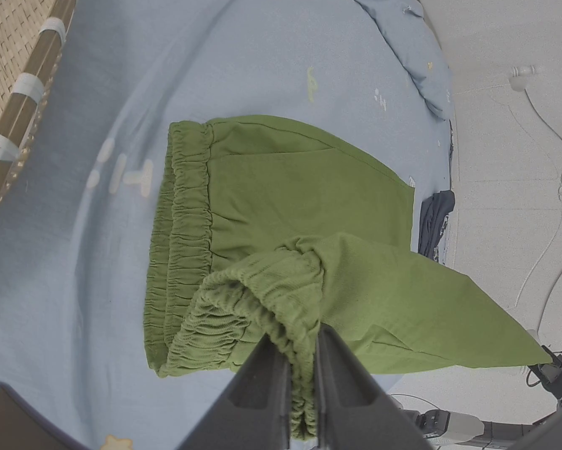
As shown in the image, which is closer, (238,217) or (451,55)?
(238,217)

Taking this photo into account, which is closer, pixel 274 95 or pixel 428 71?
pixel 274 95

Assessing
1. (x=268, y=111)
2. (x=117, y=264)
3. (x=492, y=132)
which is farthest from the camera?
(x=492, y=132)

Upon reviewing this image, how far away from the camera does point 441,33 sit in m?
0.933

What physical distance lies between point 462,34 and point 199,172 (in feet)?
6.334

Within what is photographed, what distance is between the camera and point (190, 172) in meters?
0.145

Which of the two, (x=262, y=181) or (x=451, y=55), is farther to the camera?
(x=451, y=55)

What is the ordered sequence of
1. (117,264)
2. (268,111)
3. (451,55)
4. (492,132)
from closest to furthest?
1. (117,264)
2. (268,111)
3. (492,132)
4. (451,55)

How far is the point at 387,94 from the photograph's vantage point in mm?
385

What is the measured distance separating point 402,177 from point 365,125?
0.591 ft

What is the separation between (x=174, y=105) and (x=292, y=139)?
0.111 meters

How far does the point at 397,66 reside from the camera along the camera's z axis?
1.433 feet

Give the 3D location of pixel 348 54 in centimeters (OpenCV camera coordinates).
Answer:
(10.9, -28.4, 29.1)

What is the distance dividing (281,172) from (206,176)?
7.6 centimetres

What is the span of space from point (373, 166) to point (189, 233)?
0.289 meters

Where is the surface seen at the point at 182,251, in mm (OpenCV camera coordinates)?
(-68, 18, 145)

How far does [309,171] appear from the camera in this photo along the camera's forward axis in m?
0.228

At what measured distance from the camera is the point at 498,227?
64.9cm

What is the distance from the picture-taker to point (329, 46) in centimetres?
25.8

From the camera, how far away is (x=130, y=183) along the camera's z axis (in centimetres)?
13.3

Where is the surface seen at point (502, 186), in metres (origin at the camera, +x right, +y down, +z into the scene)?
(0.945, -0.152, 0.651)

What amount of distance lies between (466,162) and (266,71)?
108.2 centimetres

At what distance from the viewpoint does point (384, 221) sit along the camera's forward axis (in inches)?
13.83
